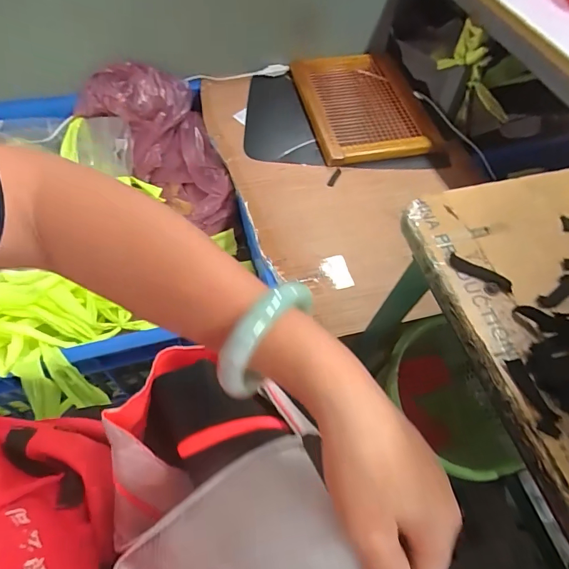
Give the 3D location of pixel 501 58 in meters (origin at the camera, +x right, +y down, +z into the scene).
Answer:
(0.588, -0.612, 1.095)

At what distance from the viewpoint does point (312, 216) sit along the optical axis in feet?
2.266

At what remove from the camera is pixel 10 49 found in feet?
2.939

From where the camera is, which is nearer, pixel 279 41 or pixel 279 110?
pixel 279 110

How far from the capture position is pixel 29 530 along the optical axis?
0.306m

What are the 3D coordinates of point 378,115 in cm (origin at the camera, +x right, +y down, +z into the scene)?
(19.1, -34.2, 82.1)

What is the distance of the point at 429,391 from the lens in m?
0.914

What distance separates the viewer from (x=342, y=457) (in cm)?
20.0

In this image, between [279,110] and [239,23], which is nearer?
[279,110]

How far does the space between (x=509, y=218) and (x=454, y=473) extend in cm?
45.3

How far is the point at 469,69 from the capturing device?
0.784 m

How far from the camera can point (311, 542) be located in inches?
9.31

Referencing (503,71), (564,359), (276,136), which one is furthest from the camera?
(503,71)

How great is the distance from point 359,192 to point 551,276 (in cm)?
42.5

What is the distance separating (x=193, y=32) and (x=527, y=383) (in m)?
1.005

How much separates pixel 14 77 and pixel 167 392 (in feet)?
3.339

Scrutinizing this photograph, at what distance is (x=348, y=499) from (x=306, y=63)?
0.921 metres

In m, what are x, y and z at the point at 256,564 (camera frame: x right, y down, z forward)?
(-0.017, 0.172, 0.248)

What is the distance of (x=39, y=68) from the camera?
94.2 cm

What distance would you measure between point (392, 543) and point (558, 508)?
0.431 feet

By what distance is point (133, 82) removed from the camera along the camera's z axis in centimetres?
80.9

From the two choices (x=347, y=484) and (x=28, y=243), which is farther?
(x=28, y=243)

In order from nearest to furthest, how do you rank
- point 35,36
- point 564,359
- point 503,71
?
point 564,359, point 35,36, point 503,71
